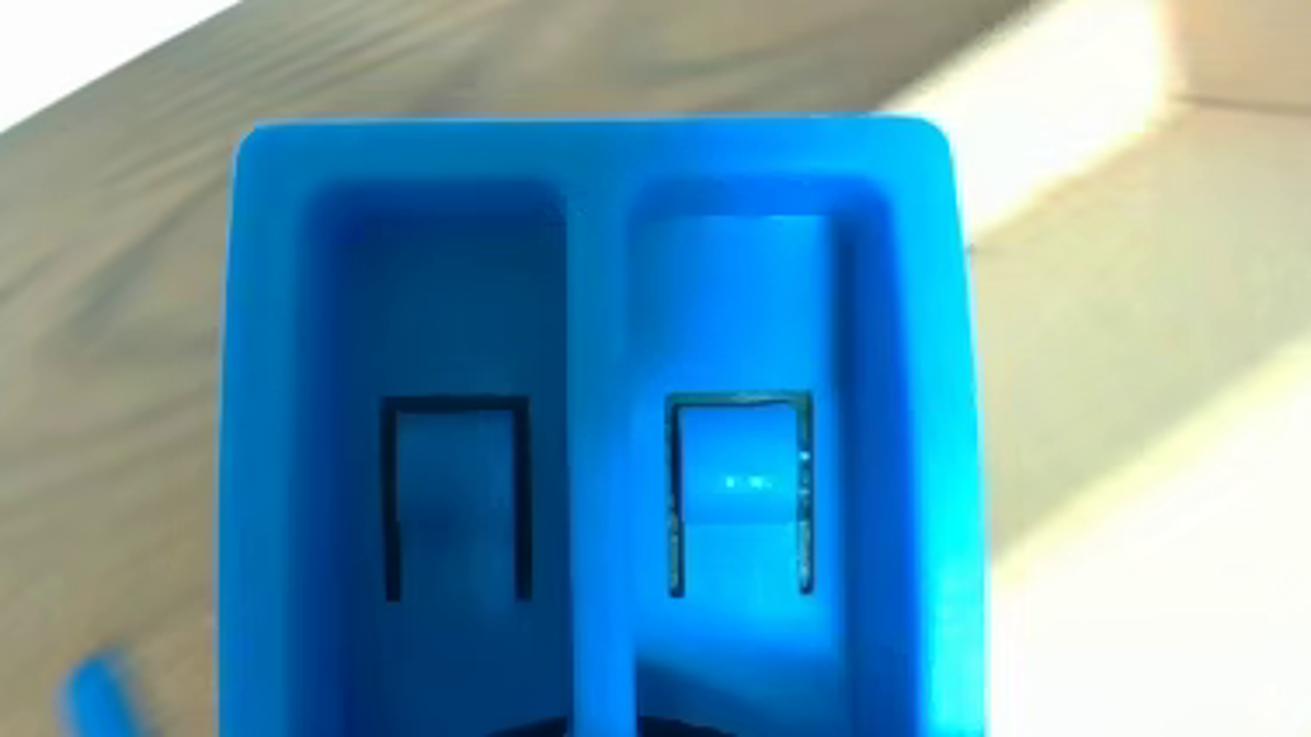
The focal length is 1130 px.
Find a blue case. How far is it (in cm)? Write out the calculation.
Position in the image: (599, 467)
Edges: (220, 639), (982, 639)
Size in the image = 982 - 220 = 762 px
True size ~ 5.0 cm
Depth = focal length * true size / size in the image = 1130 * 5.0 / 762 = 7.4 cm
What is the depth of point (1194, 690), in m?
0.297
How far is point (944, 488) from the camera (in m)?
0.074
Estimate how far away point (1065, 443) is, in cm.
30.8
